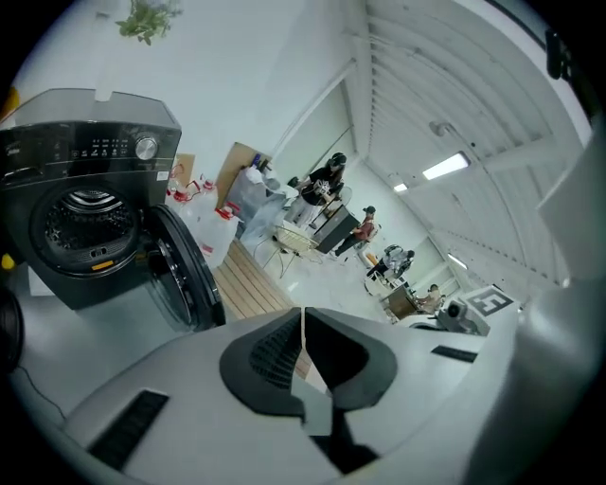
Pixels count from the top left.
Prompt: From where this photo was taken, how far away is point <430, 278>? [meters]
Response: 4.628

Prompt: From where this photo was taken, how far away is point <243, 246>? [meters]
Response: 1.630

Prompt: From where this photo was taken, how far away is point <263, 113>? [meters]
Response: 1.079

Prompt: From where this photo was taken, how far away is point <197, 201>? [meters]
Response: 0.822

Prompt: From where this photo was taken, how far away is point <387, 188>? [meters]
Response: 4.660

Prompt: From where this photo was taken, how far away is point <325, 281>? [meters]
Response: 2.409

